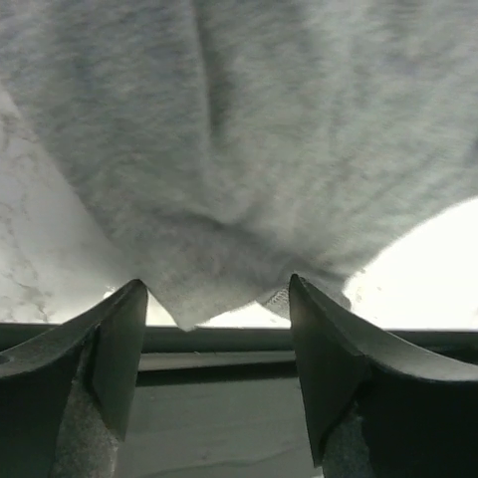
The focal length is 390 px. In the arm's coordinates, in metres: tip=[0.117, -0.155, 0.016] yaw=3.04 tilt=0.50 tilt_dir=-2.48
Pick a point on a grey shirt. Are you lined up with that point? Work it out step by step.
Grey shirt: at (248, 143)
Going straight down, the gripper lands at: (201, 267)
Error right in the image ≈ 0.018 m
Error up in the image ≈ 0.050 m
Image right, in the arm's axes = (cos(yaw), sin(yaw)) = (cos(3.04), sin(3.04)) = (-0.995, 0.101)
Image up, in the arm's axes = (-sin(yaw), cos(yaw)) = (-0.101, -0.995)
Move = error right · image right + error up · image up = 0.018 · (-0.995, 0.101) + 0.050 · (-0.101, -0.995) = (-0.023, -0.048) m
Target = tip + move = (0.117, -0.155) + (-0.023, -0.048) = (0.094, -0.203) m
Length of the move = √((-0.023)² + (-0.048)²) = 0.053 m
Lined up (within 0.02 m)? 0.053 ≥ 0.02, so no
